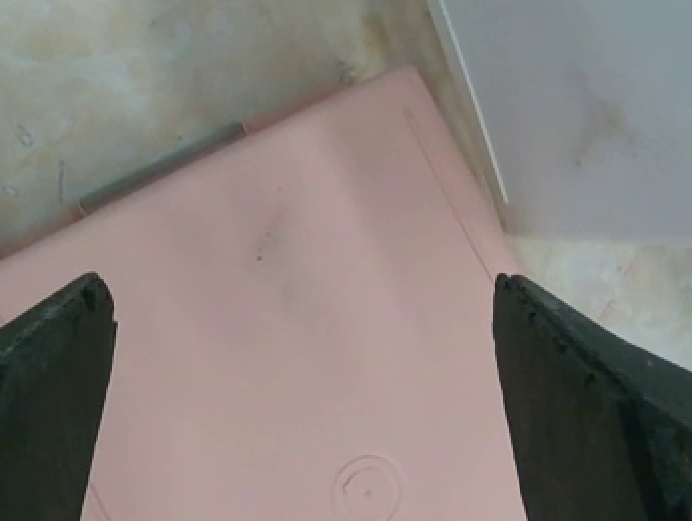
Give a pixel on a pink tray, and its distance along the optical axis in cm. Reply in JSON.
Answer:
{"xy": [290, 378], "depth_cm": 27.8}

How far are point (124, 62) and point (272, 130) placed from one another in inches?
4.28

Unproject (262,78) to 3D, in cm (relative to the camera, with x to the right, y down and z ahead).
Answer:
(-4.0, -8.7, 36.7)

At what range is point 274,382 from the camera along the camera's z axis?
0.905 feet

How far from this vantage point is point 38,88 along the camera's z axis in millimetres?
336

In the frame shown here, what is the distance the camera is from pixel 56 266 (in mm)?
257

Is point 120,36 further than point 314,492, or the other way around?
point 120,36

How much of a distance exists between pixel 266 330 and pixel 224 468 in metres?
0.048

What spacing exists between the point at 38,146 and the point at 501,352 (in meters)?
0.260

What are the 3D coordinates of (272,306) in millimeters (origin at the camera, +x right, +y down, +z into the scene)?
(-26, 16, 277)

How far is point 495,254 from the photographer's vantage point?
305 mm

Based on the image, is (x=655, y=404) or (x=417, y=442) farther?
(x=417, y=442)

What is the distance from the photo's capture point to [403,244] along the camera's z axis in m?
0.293

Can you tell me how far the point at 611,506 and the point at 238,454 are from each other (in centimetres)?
19.2

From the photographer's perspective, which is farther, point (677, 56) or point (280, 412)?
point (280, 412)

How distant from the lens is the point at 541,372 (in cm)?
12.1

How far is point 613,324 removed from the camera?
0.415 metres

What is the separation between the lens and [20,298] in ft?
0.832
